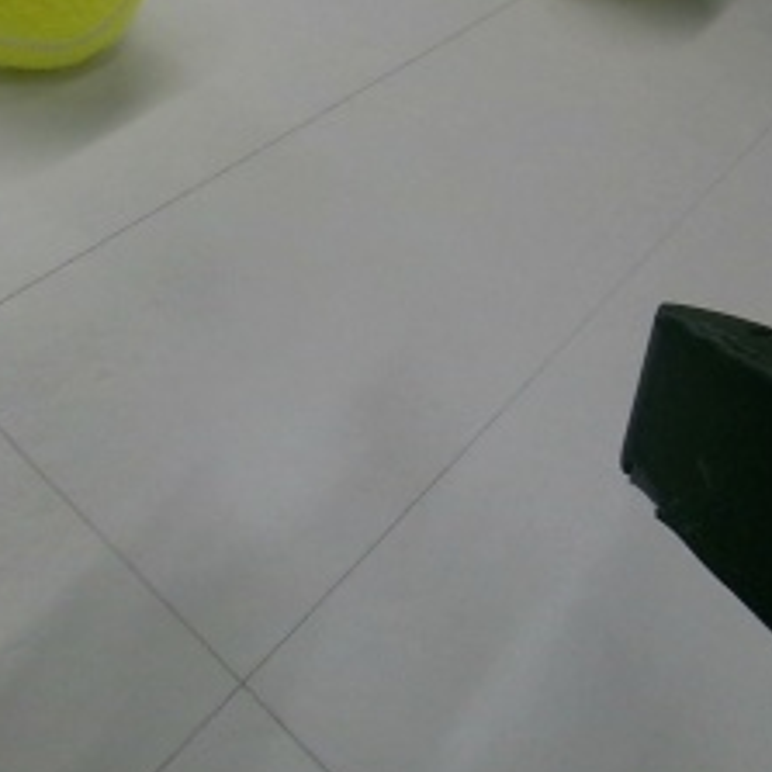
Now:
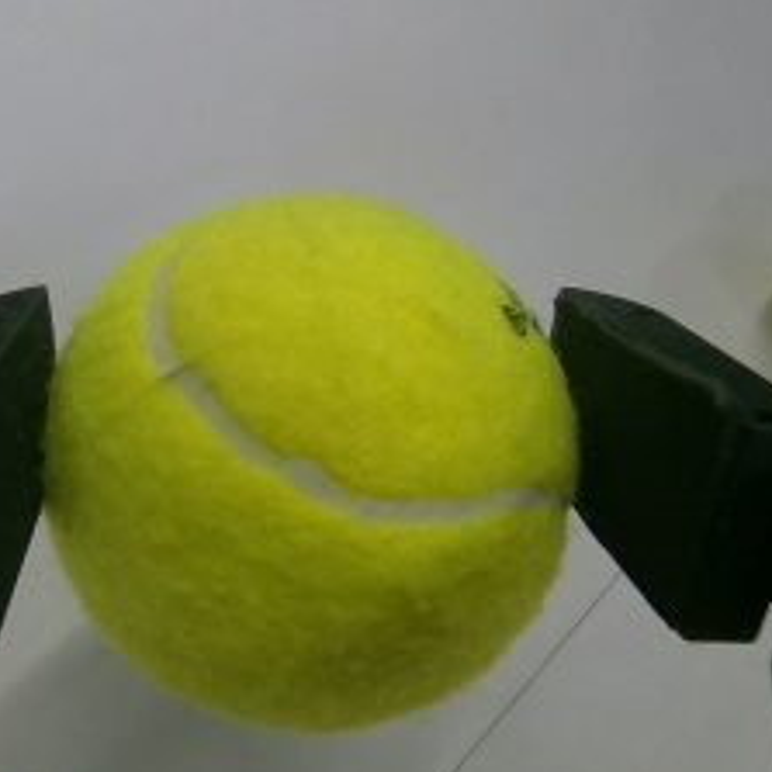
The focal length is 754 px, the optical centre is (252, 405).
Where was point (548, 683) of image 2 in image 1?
[321, 122]
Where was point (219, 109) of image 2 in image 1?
out of view
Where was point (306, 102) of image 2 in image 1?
out of view
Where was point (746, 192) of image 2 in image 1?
out of view
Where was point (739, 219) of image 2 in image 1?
out of view
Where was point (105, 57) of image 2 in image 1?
out of view
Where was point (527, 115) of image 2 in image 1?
out of view
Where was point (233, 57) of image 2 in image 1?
out of view
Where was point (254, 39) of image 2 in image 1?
out of view
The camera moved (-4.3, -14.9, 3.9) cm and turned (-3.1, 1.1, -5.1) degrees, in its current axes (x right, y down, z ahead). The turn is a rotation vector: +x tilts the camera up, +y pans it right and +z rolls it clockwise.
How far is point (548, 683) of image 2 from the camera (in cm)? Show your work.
Match in image 1: (321, 122)
Lens distortion: small
With the camera's turn undone = (321, 122) rotated by (3.1, -1.1, 5.1) degrees = (335, 82)
Shift in y = 82 - 683 = -601 px
Pixels from centre = 82 - 405 = -323 px
Depth = (focal length * move down - pixels from centre * move ahead) / shift = (754 * (-14.9) - (-323) * 3.9) / (-601) = (-11234.6 - (-1259.7)) / (-601) = -9974.9 / (-601) = 16.6 cm
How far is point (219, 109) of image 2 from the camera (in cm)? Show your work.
Match in image 1: out of view, so can't triangulate
Estimated depth: about 24.2 cm
